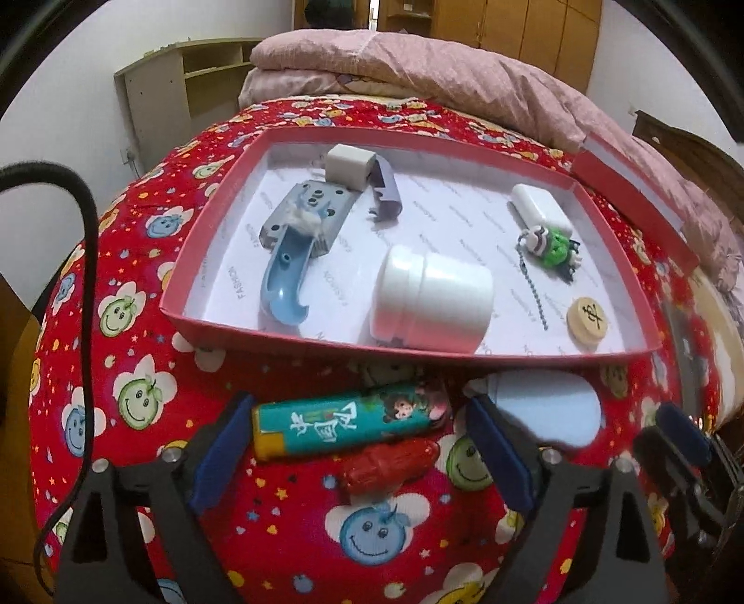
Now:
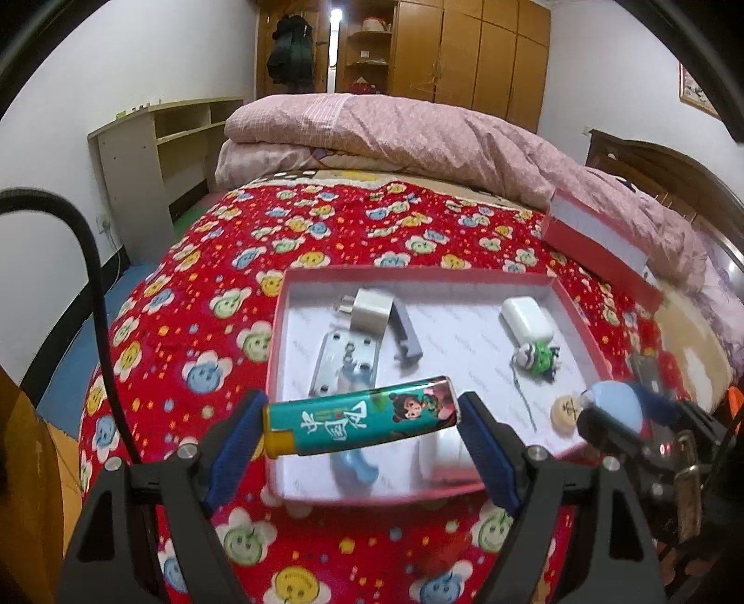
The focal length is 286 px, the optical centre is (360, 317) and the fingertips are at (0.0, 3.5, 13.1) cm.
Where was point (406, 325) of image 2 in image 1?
[386, 176]
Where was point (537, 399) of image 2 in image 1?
[550, 293]
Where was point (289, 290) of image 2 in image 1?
[269, 150]
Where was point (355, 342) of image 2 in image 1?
[325, 190]
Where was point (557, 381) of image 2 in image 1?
[576, 283]
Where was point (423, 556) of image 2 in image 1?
[357, 467]
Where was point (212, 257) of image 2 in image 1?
[211, 143]
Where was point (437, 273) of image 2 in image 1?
[436, 144]
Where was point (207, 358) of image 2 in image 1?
[173, 212]
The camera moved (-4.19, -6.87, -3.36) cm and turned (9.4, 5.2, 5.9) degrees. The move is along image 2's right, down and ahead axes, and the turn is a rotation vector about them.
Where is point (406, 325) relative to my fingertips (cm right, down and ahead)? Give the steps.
In image 1: (386, 176)
Lens distortion: too large to triangulate
Estimated depth ≈ 21.6 cm
Right of the camera = (x − centre x) × depth ÷ focal length = (406 − 360) × 21.6 ÷ 286 = 3.5 cm
Down from the camera = (y − centre y) × depth ÷ focal length = (325 − 317) × 21.6 ÷ 286 = 0.6 cm
Offset = (right, down, depth) − fingertips = (3.5, 0.6, 21.6) − (0.0, 3.5, 13.1) = (3.5, -2.9, 8.5) cm
Between the fingers? no
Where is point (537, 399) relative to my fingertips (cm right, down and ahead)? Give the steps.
In image 1: (550, 293)
Lens distortion: too large to triangulate
Estimated depth ≈ 19.8 cm
Right of the camera ≈ 14.8 cm
Down from the camera ≈ 6.8 cm
Offset = (right, down, depth) − fingertips = (14.8, 6.8, 19.8) − (0.0, 3.5, 13.1) = (14.8, 3.3, 6.7) cm
Between the fingers? no
